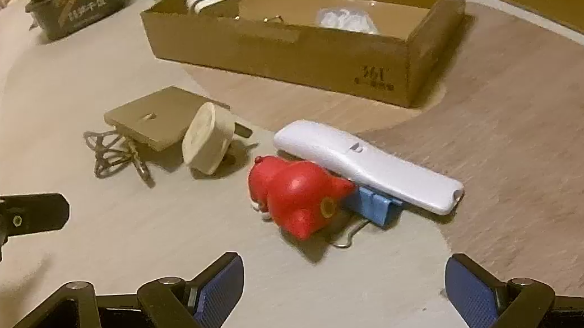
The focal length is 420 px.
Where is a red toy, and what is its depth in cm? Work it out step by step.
Position in the image: (300, 196)
Endpoints: (279, 226), (311, 162)
Apparent span = √((311 − 279)² + (226 − 162)²) = 72 px
Physical span ≈ 4.3 cm
Distance = focal length × physical span ÷ apparent span = 420 × 4.3 ÷ 72 = 25.1 cm
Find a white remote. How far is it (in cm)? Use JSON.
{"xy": [341, 153], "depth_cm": 29.7}
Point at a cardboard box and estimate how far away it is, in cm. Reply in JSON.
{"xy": [412, 1], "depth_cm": 50.2}
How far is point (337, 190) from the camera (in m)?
0.255
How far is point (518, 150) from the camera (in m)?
0.308
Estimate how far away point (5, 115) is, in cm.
43.2
